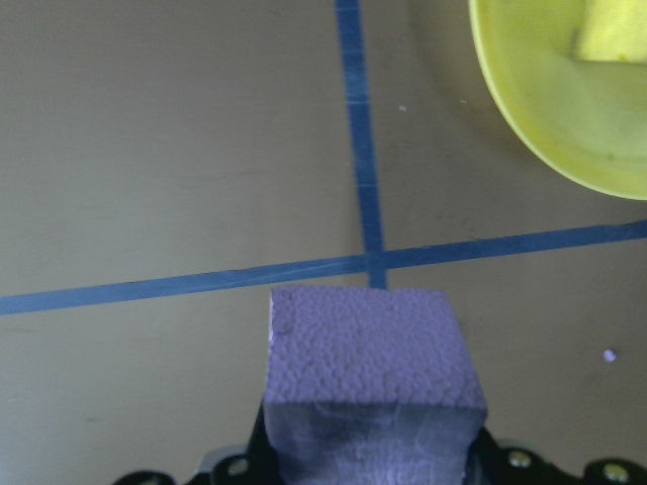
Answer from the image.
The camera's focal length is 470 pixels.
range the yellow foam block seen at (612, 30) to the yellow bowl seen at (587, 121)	0.036 meters
